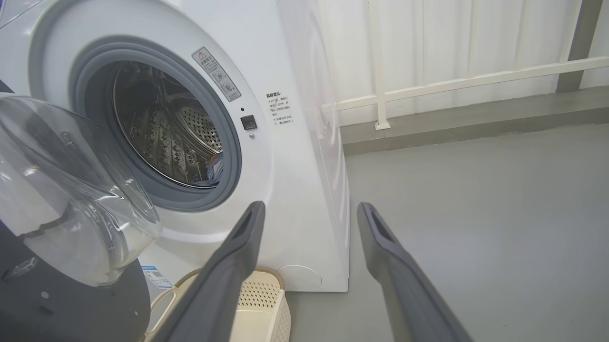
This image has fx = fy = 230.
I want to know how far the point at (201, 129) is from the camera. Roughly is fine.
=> Somewhere near 79 cm.
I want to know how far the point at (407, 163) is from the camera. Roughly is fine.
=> Somewhere near 103 cm.
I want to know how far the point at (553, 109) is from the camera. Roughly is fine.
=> Somewhere near 94 cm.
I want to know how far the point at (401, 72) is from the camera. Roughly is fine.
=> Somewhere near 111 cm.
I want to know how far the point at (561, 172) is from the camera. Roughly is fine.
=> Somewhere near 74 cm.
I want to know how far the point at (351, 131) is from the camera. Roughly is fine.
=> Somewhere near 127 cm.
